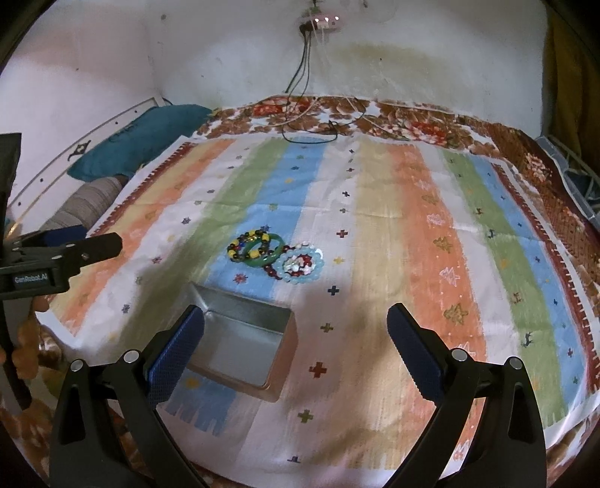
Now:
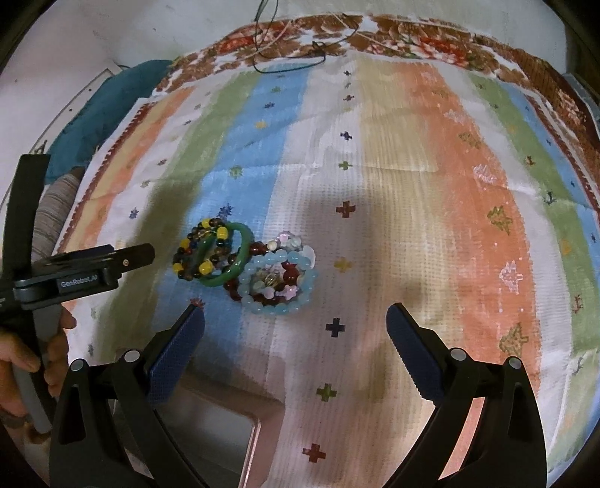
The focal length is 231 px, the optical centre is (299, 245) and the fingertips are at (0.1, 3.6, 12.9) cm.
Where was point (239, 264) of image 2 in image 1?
[275, 255]
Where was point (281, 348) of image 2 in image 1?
[299, 301]
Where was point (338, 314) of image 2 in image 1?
[335, 283]
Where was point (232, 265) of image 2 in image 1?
[270, 256]
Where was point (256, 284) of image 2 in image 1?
[286, 265]
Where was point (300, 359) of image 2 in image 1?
[311, 308]
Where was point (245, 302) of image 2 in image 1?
[279, 273]
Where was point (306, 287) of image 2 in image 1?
[317, 268]
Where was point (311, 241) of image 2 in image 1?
[320, 247]
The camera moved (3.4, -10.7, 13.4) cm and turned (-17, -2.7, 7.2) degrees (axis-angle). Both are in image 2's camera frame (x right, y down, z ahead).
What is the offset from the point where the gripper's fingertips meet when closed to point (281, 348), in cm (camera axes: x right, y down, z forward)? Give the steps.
Same point in image 1: (299, 301)
Lens distortion: small
Corrected for the turn = (299, 301) rotated by (17, 2.7, -7.2) degrees = (312, 230)
Disparity in y = 230 - 348 = -118 px
Pixels from centre = 230 - 245 = -15 px
Depth = (focal length * move down - pixels from centre * move ahead) / disparity = (231 * (-10.7) - (-15) * 13.4) / (-118) = (-2471.7 - (-201)) / (-118) = -2270.7 / (-118) = 19.2 cm
Right of the camera ~ -1.6 cm
Down from the camera ~ 9.2 cm
Offset = (right, down, depth) - fingertips = (-1.6, 9.2, 19.2) - (0.1, 3.6, 12.9) = (-1.7, 5.6, 6.3) cm
Between the fingers? no
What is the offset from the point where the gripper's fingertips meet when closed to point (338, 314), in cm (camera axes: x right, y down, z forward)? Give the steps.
Same point in image 1: (335, 283)
Lens distortion: small
Corrected for the turn = (335, 283) rotated by (17, 2.7, -7.2) degrees = (346, 209)
Disparity in y = 209 - 314 = -105 px
Pixels from centre = 209 - 245 = -36 px
Depth = (focal length * move down - pixels from centre * move ahead) / disparity = (231 * (-10.7) - (-36) * 13.4) / (-105) = (-2471.7 - (-482.4)) / (-105) = -1989.3 / (-105) = 18.9 cm
Right of the camera ~ 3.4 cm
Down from the camera ~ 5.9 cm
Offset = (right, down, depth) - fingertips = (3.4, 5.9, 18.9) - (0.1, 3.6, 12.9) = (3.3, 2.3, 6.0) cm
Between the fingers? no
